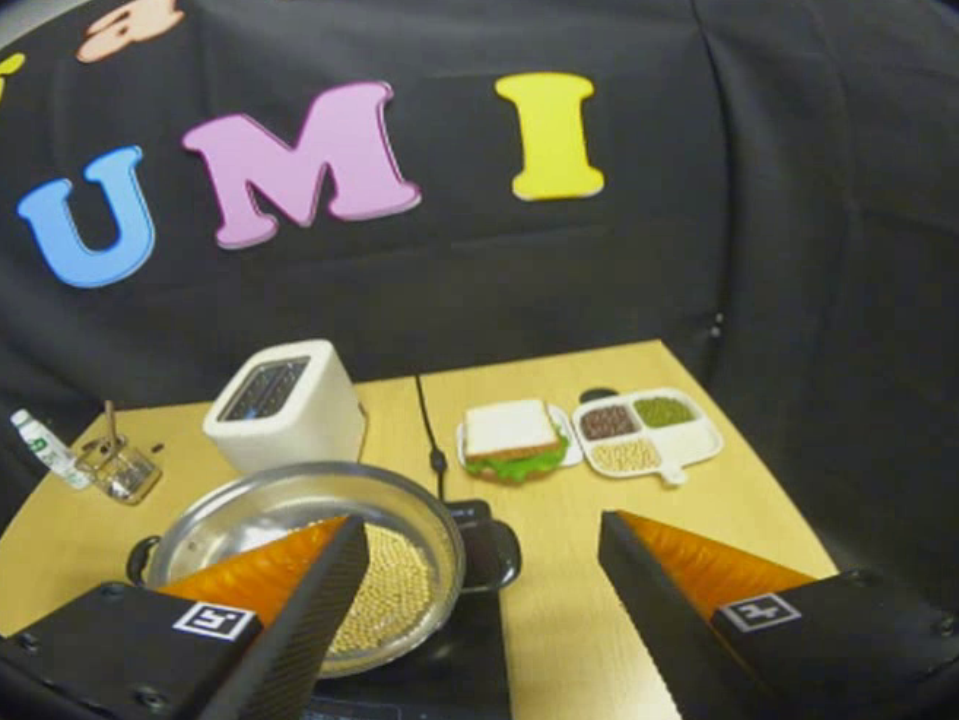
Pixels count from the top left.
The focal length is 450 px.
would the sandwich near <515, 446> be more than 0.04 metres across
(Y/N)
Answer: Y
